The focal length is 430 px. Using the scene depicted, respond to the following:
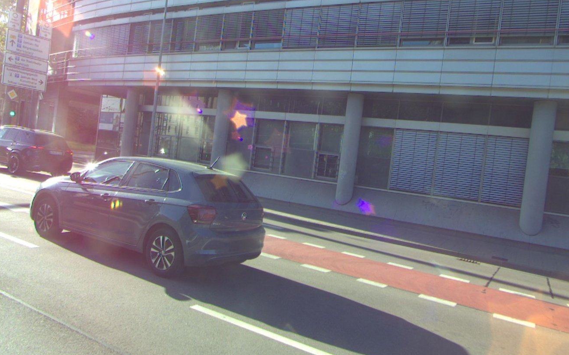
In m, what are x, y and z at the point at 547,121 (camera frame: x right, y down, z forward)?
(7.78, -1.60, 12.69)

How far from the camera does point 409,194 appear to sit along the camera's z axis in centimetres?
1505

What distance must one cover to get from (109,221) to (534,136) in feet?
40.3

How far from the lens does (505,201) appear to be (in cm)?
1376

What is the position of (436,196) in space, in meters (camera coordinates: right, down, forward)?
(5.24, 0.63, 14.80)

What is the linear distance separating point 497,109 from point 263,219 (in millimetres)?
11194

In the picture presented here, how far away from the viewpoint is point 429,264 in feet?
30.5

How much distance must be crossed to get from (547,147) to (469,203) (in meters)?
2.82

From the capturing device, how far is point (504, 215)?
1356 centimetres

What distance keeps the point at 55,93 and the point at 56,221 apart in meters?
25.4

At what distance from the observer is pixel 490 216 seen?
1364 centimetres

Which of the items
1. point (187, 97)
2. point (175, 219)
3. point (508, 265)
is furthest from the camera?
point (187, 97)

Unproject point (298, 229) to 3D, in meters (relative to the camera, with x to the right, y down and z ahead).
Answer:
(0.41, 1.40, 12.12)

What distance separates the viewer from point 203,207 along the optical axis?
5271 mm

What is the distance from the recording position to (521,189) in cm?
1355

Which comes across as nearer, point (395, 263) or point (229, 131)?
point (395, 263)

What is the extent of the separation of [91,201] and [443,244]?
928 cm

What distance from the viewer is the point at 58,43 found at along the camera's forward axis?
2886cm

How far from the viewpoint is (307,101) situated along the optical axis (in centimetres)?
1726

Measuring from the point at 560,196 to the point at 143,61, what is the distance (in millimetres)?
17717

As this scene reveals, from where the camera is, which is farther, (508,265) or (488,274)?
(508,265)

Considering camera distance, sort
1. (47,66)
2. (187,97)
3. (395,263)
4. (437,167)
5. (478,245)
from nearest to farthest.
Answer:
(395,263) → (478,245) → (437,167) → (187,97) → (47,66)
